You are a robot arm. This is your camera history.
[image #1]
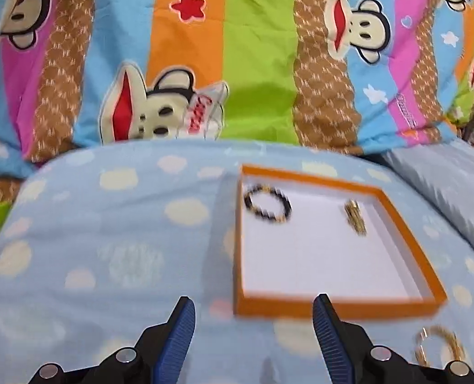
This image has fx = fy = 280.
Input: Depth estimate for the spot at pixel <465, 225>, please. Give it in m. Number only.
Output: 0.353
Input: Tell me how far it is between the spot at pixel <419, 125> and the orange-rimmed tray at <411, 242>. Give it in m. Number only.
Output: 0.471
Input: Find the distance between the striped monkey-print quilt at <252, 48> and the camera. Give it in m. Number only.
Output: 0.479
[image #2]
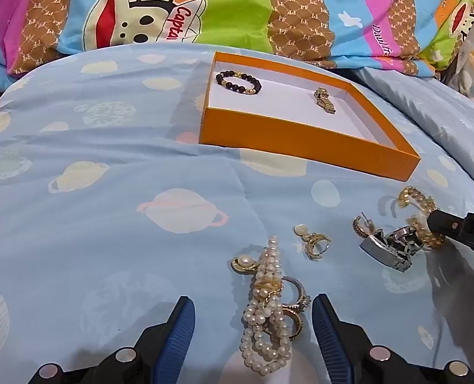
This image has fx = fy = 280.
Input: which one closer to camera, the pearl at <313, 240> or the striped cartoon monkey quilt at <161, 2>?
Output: pearl
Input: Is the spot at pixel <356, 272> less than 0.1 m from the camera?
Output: No
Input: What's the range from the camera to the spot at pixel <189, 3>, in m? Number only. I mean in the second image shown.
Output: 0.428
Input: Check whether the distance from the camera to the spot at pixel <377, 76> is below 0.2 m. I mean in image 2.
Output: No
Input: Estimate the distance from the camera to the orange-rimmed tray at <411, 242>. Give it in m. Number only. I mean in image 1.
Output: 0.282
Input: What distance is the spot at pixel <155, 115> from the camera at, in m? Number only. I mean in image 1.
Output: 0.439
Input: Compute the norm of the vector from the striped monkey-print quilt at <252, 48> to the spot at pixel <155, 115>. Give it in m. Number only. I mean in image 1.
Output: 0.220
